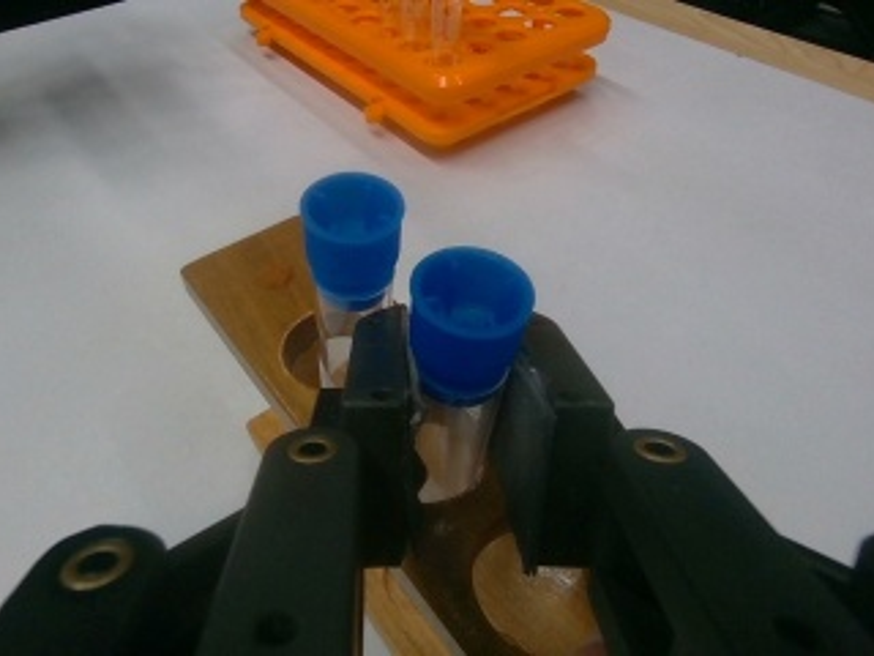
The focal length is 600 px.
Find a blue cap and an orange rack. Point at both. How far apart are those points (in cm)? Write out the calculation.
Blue cap: at (350, 203), depth: about 7.6 cm
Orange rack: at (520, 61), depth: about 29.5 cm
Offset across the image: about 13.6 cm
Depth offset = 29.5 - 7.6 = 21.9 cm
Distance = sqrt(offset across the image^2 + depth offset^2) = sqrt(13.6^2 + 21.9^2) = 25.8 cm
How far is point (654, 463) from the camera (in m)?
0.067
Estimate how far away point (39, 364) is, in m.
0.239
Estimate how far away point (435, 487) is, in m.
0.088
